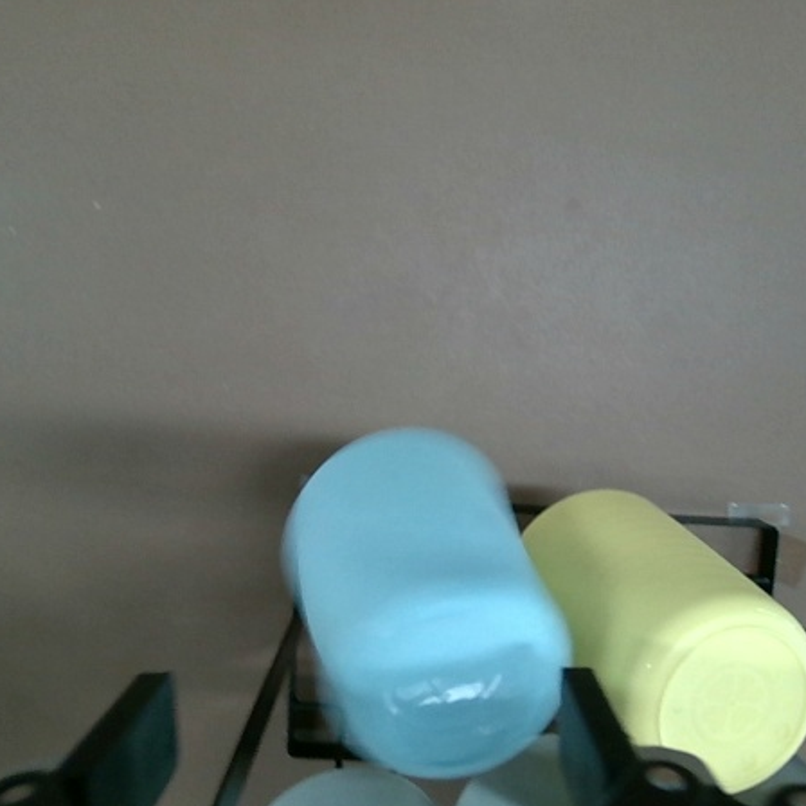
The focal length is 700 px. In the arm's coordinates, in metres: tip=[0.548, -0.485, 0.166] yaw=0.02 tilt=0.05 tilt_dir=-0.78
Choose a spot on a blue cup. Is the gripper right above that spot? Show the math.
Blue cup: at (418, 605)
Spot straight below the gripper: (370, 687)
Offset right in the picture ~ 0.011 m
Offset up in the picture ~ 0.020 m
Picture right, in the arm's axes = (cos(yaw), sin(yaw)) = (cos(0.02), sin(0.02)) = (1.000, 0.020)
Picture up, in the arm's axes = (-sin(yaw), cos(yaw)) = (-0.020, 1.000)
Move = offset right * picture right + offset up * picture up = 0.011 * (1.000, 0.020) + 0.020 * (-0.020, 1.000) = (0.011, 0.020) m
Target = tip + move = (0.548, -0.485) + (0.011, 0.020) = (0.559, -0.465) m
Distance to move = sqrt(0.011**2 + 0.020**2) = 0.023 m
Lined up (within 0.02 m)? 0.023 >= 0.02, so no
